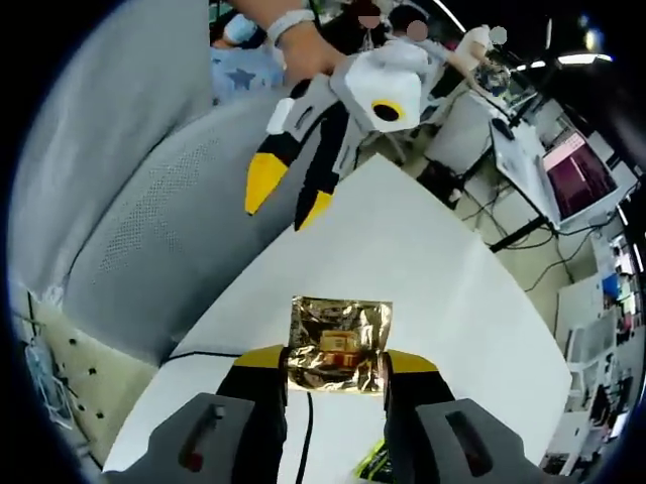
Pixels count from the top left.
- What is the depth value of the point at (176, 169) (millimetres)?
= 165
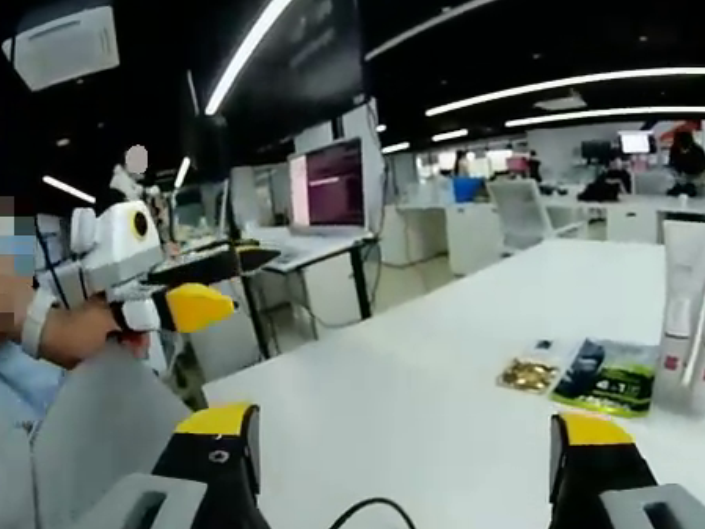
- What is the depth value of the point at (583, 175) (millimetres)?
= 4474
